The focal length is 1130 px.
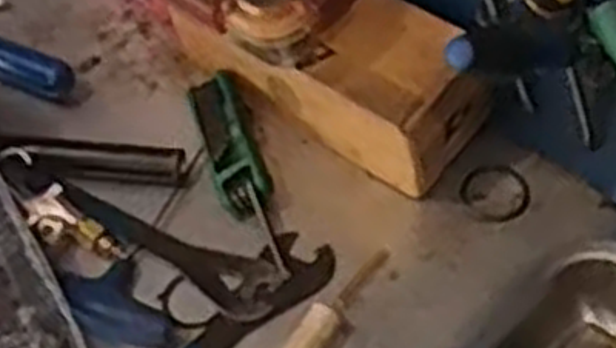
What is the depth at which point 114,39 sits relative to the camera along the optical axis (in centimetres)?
84.1

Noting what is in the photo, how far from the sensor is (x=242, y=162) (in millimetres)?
733

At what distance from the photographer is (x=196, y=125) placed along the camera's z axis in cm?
77.3

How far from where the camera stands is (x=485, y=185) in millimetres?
734

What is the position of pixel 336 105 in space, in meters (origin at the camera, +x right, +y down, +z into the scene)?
(0.019, -0.046, 0.752)

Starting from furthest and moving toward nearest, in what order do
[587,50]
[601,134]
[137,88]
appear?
[137,88] → [601,134] → [587,50]

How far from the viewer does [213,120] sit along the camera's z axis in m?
0.766

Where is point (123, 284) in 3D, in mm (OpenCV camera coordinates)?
(-114, 68, 707)

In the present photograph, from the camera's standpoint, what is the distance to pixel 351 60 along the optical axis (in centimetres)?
69.8

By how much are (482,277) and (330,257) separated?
0.096 m

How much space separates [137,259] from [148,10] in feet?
0.729

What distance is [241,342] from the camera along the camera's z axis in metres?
0.682

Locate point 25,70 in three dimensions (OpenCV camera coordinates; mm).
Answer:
(-198, -73, 797)

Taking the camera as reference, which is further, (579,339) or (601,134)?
(601,134)

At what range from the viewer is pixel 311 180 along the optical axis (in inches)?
29.68

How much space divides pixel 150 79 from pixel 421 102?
22.8 centimetres

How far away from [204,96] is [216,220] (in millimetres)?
92

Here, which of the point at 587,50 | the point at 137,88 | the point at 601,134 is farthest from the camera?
the point at 137,88

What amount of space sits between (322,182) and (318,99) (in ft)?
0.182

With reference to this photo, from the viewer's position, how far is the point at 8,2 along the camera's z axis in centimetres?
88.3

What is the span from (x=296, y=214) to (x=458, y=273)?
0.365ft

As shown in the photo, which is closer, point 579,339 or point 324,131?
point 579,339

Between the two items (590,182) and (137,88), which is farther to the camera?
(137,88)
